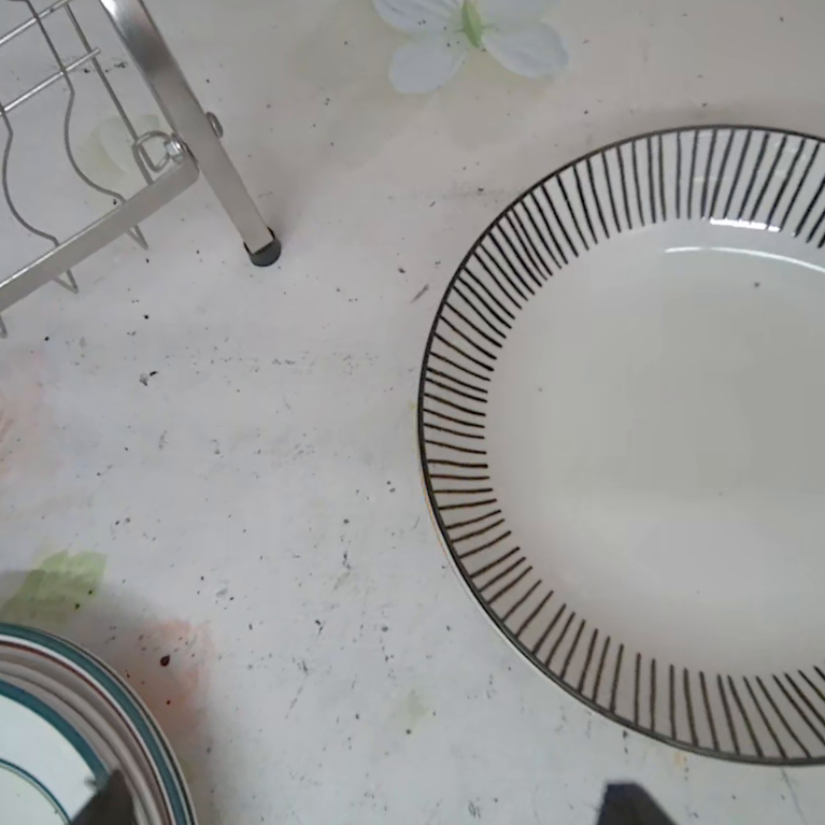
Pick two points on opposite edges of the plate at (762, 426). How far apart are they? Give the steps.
Physical span ≈ 19.9 cm
Edge pixels: (756, 129), (756, 761)
Span in the image = 761 - 129 = 632 px
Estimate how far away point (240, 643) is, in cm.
29.4
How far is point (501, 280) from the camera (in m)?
0.272
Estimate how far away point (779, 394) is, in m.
0.264
